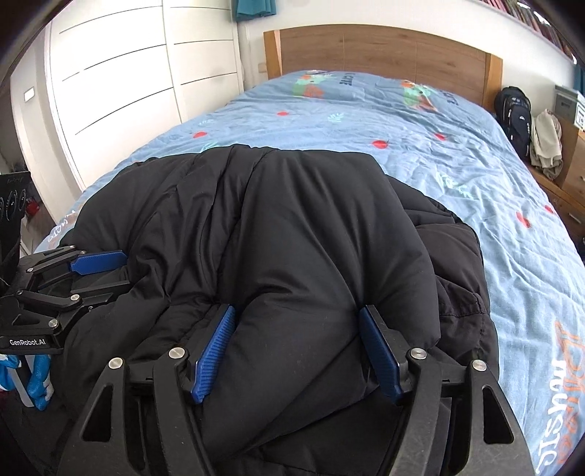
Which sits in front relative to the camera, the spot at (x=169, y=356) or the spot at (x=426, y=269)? the spot at (x=169, y=356)
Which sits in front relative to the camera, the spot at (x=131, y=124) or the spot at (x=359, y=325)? the spot at (x=359, y=325)
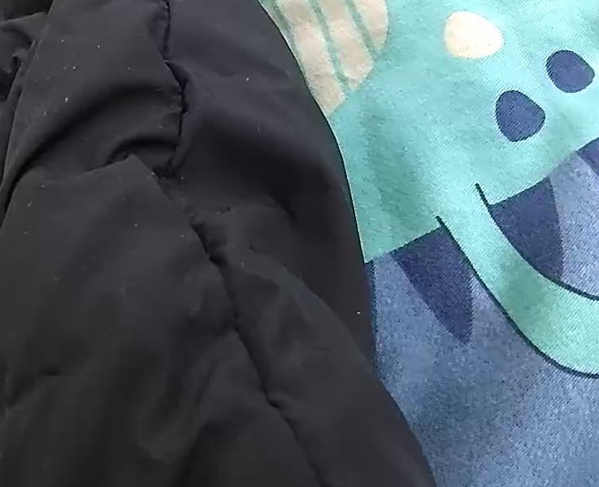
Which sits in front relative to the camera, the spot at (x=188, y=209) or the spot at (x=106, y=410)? the spot at (x=106, y=410)
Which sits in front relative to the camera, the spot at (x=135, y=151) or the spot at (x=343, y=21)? the spot at (x=135, y=151)
